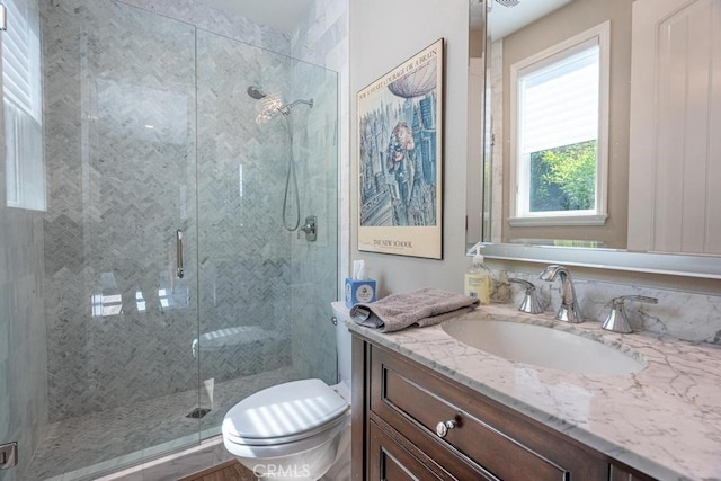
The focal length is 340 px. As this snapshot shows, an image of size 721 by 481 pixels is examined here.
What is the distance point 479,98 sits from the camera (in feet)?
3.72

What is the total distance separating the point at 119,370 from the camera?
6.57 ft

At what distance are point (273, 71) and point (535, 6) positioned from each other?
1.77 meters

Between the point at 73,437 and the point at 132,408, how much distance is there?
282 mm

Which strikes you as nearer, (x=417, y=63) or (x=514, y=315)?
(x=514, y=315)

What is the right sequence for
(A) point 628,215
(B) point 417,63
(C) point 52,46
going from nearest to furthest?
(A) point 628,215 < (B) point 417,63 < (C) point 52,46

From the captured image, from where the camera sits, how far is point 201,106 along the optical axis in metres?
2.15

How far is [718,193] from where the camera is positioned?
2.18 ft

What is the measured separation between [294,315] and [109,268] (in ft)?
3.76

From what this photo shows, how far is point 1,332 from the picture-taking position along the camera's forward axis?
1.32 m

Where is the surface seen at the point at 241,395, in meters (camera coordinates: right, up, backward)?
(-0.75, -0.98, -2.13)

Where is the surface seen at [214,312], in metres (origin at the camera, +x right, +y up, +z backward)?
(-0.97, -0.48, -2.26)

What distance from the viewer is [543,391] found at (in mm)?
502

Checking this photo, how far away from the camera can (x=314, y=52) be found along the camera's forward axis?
2.22m

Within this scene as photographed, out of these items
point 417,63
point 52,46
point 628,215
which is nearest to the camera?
point 628,215

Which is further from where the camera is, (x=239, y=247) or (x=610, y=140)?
(x=239, y=247)

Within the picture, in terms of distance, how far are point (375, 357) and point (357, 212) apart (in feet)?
3.42

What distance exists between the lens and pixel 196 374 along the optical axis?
2152 millimetres

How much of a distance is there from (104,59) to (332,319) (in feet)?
6.44

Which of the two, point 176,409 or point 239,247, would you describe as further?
point 239,247

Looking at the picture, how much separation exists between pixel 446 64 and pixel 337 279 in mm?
1268

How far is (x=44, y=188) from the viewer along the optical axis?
70.3 inches

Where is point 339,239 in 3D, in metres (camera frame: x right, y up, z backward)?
(-0.12, 0.01, -1.99)
